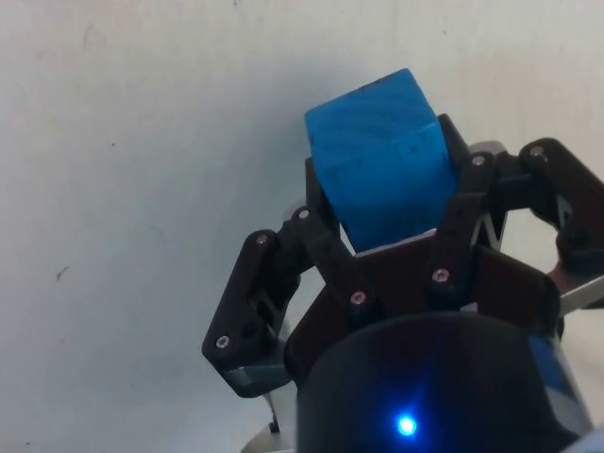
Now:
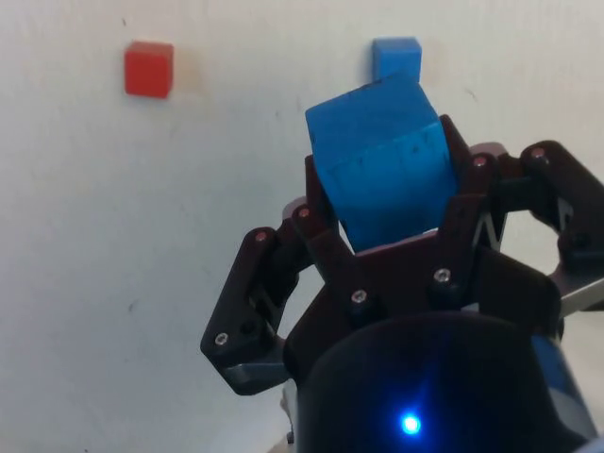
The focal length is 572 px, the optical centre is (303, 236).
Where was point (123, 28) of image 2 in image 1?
out of view
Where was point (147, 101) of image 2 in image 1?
out of view
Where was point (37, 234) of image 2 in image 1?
out of view
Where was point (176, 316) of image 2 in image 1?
[126, 289]
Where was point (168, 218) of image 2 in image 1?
[102, 159]
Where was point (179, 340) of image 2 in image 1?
[132, 318]
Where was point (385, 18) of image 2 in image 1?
out of view
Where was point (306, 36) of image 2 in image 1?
out of view
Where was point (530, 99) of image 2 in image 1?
out of view
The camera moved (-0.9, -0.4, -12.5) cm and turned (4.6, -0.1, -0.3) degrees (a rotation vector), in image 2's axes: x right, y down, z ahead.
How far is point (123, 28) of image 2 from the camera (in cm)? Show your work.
Match in image 1: out of view, so can't triangulate
Depth by eye: about 39.6 cm
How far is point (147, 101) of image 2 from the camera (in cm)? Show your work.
Match in image 1: out of view, so can't triangulate
Depth by eye: about 42.4 cm
